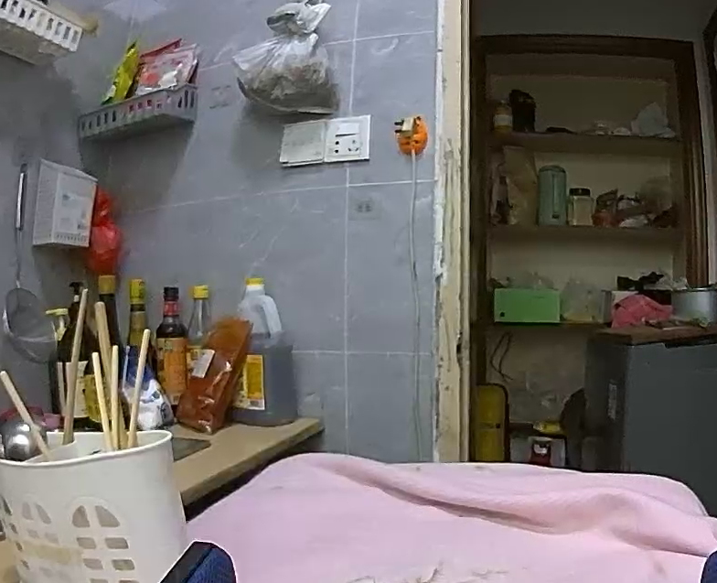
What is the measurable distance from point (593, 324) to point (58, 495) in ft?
6.562

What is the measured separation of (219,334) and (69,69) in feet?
2.266

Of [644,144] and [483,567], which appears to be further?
[644,144]

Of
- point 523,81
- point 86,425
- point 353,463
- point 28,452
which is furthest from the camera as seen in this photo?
point 523,81

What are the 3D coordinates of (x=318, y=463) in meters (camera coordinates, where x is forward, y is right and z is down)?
(0.631, -0.049, 0.196)

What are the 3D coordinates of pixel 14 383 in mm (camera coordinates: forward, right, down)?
(917, -663, 140)

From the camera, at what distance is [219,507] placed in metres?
0.530

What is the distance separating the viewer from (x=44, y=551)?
0.967ft

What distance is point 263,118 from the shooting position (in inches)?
42.01

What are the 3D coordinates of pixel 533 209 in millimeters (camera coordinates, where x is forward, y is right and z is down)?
(2167, 686, -342)

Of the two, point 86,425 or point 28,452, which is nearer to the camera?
point 28,452

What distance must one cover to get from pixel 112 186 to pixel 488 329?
147.7 cm

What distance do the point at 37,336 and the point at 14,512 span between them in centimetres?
76.9

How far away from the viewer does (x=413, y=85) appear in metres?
0.983

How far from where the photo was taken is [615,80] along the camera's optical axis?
2120mm

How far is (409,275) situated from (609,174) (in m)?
1.538

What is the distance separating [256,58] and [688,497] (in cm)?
96.9

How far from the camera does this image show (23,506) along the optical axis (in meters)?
0.298

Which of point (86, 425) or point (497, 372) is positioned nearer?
point (86, 425)

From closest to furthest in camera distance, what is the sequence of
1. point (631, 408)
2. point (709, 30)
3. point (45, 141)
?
point (45, 141) < point (631, 408) < point (709, 30)

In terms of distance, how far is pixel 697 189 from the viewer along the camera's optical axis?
185.7 centimetres

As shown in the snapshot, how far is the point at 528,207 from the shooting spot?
2174 millimetres

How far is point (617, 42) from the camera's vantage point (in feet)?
6.556
